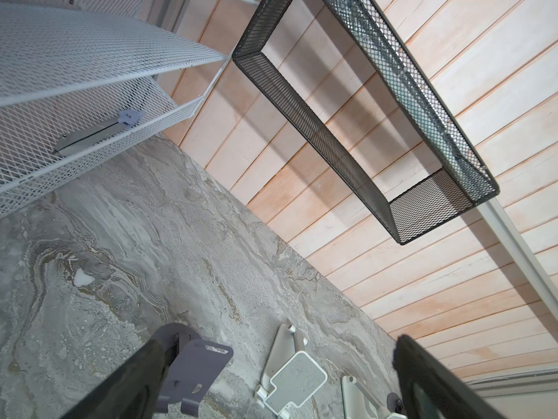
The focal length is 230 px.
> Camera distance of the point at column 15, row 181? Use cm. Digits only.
16.3
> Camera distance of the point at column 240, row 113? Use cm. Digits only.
45.5
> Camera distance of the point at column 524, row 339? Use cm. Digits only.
61.8
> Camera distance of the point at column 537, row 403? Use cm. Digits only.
64.1
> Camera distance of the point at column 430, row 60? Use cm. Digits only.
35.8
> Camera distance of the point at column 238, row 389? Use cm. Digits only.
33.7
